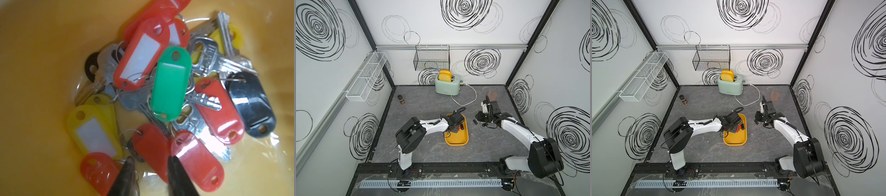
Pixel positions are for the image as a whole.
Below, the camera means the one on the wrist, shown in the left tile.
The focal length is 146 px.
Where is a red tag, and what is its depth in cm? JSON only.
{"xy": [150, 144], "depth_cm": 10.2}
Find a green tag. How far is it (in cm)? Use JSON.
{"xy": [169, 83], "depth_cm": 9.7}
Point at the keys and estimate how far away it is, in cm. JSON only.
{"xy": [205, 56], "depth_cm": 10.2}
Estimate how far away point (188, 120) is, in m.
0.107
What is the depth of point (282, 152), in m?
0.110
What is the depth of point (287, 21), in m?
0.080
